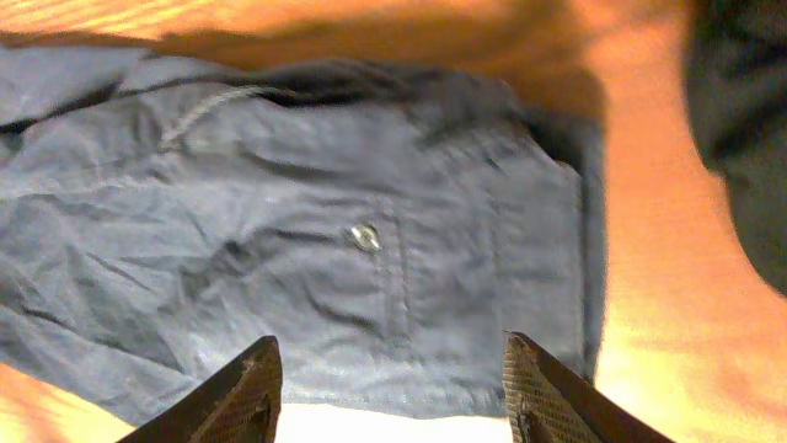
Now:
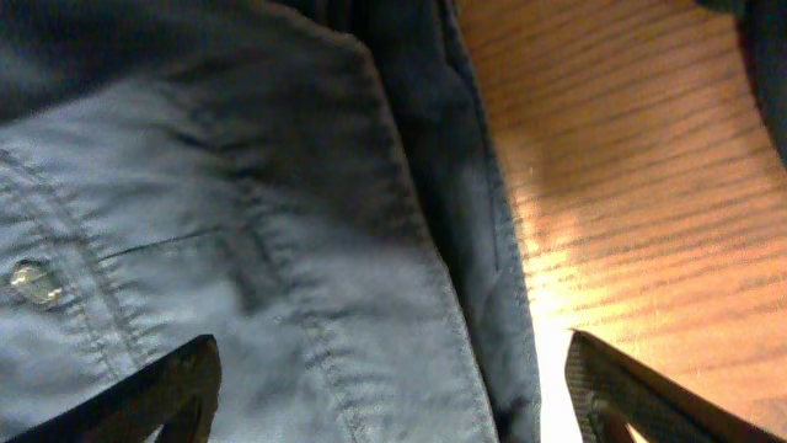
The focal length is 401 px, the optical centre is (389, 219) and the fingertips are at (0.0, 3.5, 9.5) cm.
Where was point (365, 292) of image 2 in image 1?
[537, 265]
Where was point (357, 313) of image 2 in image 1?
[530, 276]
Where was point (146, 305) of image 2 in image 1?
[421, 257]
